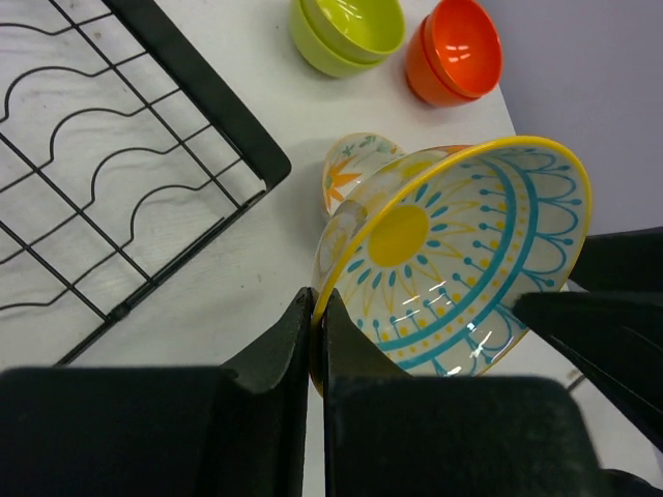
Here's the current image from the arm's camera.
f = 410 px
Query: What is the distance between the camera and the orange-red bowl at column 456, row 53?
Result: ~48.3 centimeters
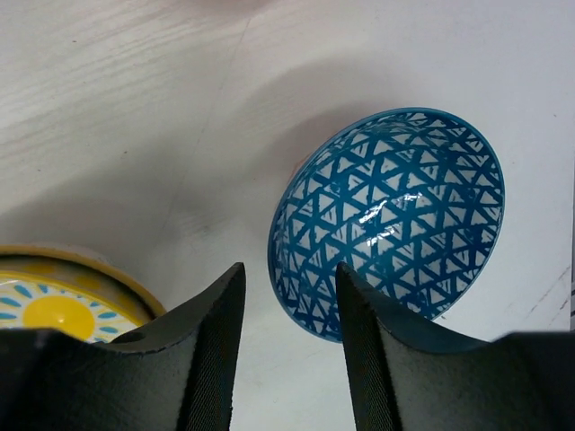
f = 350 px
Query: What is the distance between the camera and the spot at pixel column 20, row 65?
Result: ~14.5 centimeters
